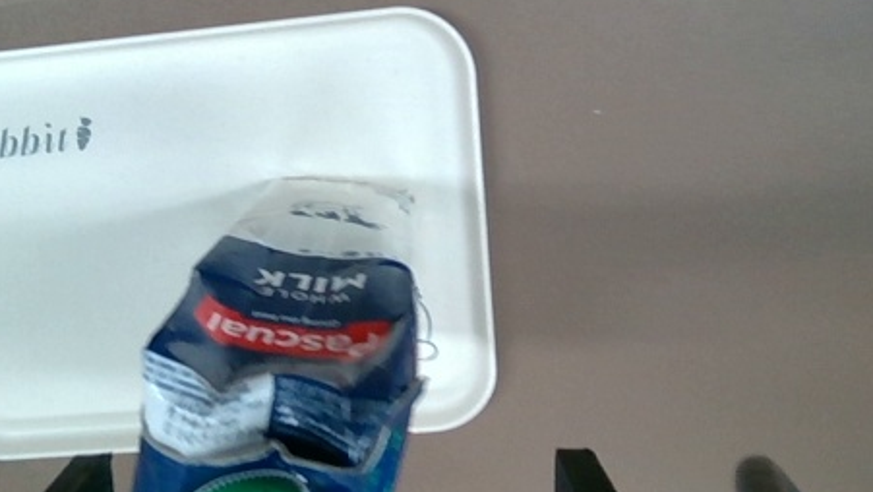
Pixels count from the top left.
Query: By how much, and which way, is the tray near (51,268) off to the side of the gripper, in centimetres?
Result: Around 15.9 cm to the left.
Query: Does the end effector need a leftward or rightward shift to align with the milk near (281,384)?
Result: Left, as far as I can tell.
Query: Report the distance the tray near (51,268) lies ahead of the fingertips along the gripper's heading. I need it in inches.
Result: Around 8.8 in forward.
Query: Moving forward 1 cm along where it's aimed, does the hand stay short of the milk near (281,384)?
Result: Yep
